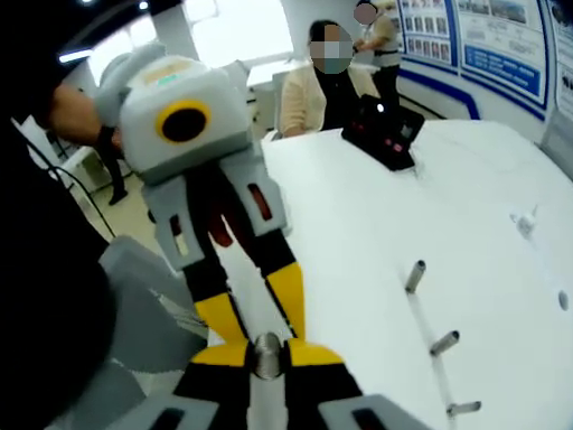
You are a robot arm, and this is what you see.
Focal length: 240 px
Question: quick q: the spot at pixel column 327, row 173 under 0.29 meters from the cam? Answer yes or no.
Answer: No.

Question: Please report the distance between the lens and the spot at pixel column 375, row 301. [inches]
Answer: It's about 10.8 inches away.

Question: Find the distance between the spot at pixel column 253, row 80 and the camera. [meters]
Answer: It's 1.933 meters away.

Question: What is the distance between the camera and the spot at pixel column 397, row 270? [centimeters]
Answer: Maybe 30.0 centimeters.

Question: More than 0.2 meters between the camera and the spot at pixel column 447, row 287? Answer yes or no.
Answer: Yes.

